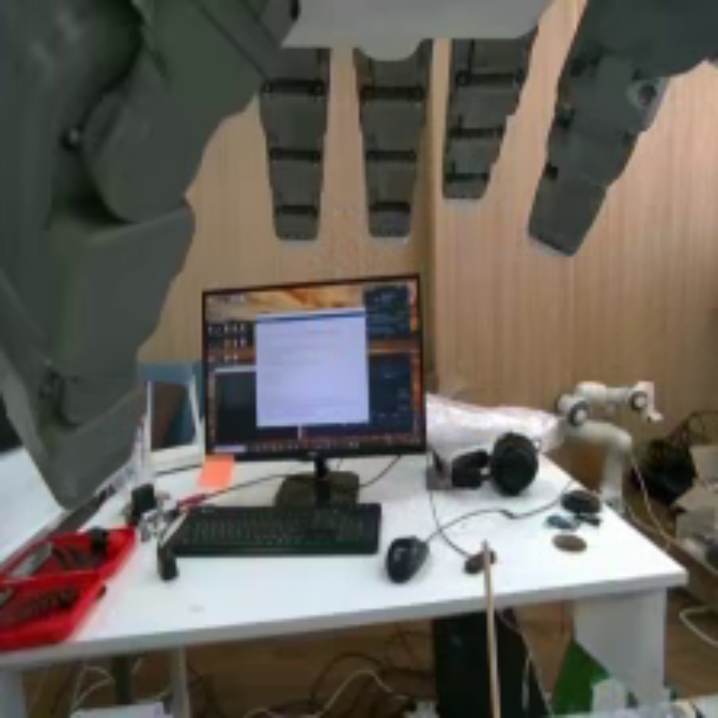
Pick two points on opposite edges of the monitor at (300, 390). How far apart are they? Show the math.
Physical size ≈ 51.6 cm
Edges: (208, 394), (422, 386)
Size in the image = √((422 - 208)² + (394 - 386)²) = 214 px
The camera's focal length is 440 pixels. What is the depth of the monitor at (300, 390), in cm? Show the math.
Distance from the camera = focal length × physical size / size in the image = 440 × 51.6 / 214 = 106.1 cm
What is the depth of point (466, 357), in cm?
252.4
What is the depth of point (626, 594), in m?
0.74
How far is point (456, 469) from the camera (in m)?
1.06
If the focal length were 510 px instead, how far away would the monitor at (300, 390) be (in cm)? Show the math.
Distance from the camera = focal length × physical size / size in the image = 510 × 51.6 / 214 = 123.0 cm
